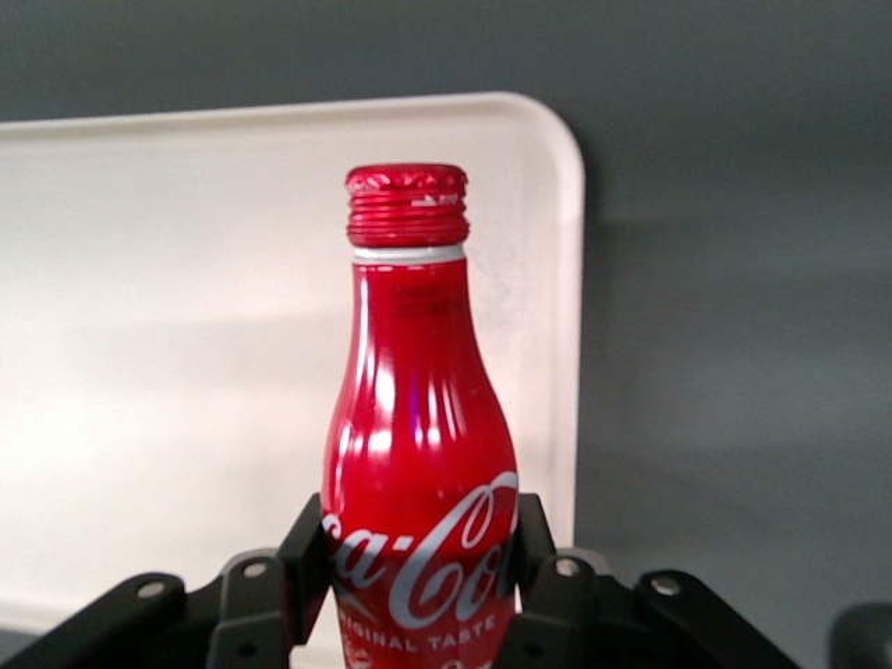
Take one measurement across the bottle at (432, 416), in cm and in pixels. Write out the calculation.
True span ≈ 4.0 cm
Opposite edges: (333, 416), (502, 416)
Span in pixels = 502 − 333 = 169 px
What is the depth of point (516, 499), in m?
0.13
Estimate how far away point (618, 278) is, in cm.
23.0
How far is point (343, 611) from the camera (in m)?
0.13
